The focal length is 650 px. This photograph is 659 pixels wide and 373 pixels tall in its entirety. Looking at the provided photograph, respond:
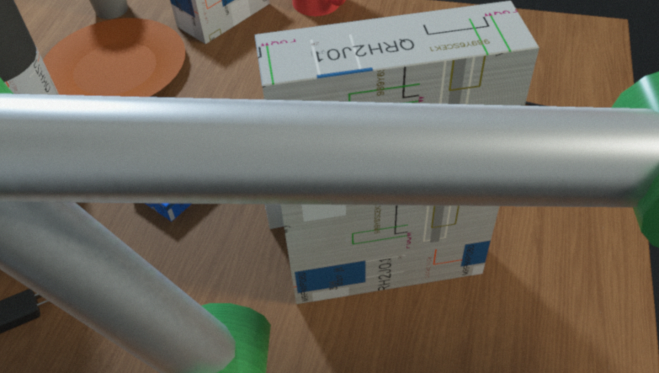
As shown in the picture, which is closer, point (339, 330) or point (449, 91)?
point (449, 91)

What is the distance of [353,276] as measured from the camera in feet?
2.096

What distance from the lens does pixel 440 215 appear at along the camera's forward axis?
58.5cm

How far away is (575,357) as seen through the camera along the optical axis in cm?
61.2

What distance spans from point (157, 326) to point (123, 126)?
0.490ft

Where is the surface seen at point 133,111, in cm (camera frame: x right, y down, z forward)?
(-8.6, -3.3, 28.5)

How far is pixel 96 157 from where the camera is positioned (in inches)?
10.94

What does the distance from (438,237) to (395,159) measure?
13.25 inches

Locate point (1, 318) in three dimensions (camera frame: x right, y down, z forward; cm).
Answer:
(-32.6, 13.1, 64.7)

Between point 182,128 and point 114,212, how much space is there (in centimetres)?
50.5

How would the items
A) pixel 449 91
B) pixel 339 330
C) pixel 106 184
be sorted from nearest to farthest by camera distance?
pixel 106 184
pixel 449 91
pixel 339 330

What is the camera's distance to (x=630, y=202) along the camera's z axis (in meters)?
0.312

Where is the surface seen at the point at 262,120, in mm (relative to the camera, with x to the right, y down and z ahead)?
(-30, -29, 287)

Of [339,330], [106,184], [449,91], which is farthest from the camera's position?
[339,330]

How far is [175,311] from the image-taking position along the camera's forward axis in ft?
1.286

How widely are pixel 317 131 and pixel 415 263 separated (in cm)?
37.6

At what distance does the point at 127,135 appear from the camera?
27.9 cm

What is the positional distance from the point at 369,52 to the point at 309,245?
0.202m

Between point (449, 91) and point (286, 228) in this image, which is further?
point (286, 228)

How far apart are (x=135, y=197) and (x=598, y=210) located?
57.9 centimetres

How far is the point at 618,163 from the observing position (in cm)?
29.8

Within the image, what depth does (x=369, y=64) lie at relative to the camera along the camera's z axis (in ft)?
1.474

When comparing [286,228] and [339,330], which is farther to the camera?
[339,330]
